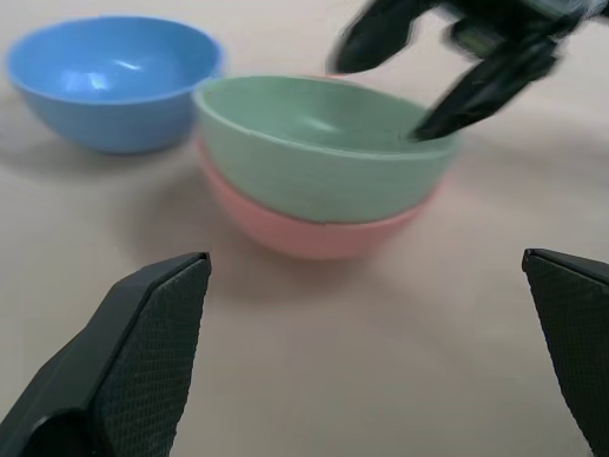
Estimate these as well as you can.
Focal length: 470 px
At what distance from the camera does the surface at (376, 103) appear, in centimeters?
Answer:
27.2
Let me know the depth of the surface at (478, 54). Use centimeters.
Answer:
23.9
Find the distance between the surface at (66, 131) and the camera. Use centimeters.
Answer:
28.5
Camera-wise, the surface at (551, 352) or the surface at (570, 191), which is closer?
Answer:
surface at (551, 352)
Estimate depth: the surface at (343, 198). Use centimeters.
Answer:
19.8
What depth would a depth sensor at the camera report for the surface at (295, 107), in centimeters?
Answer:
28.5
